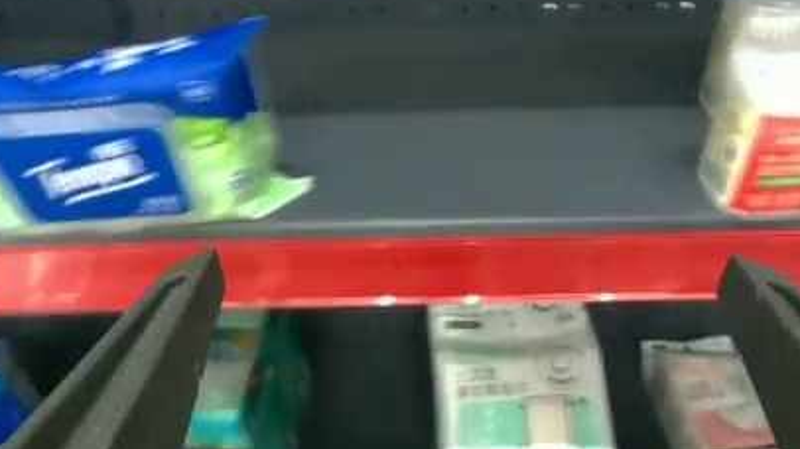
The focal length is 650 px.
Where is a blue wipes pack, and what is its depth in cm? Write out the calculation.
Location: (119, 136)
Edges: (77, 60), (90, 221)
Apparent size = √((90 - 77)² + (221 - 60)²) = 162 px
Physical size ≈ 8.5 cm
Depth = focal length · physical size / apparent size = 650 · 8.5 / 162 = 34.1 cm
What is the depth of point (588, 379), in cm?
67.6
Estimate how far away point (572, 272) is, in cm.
36.8
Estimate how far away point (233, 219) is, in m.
0.370
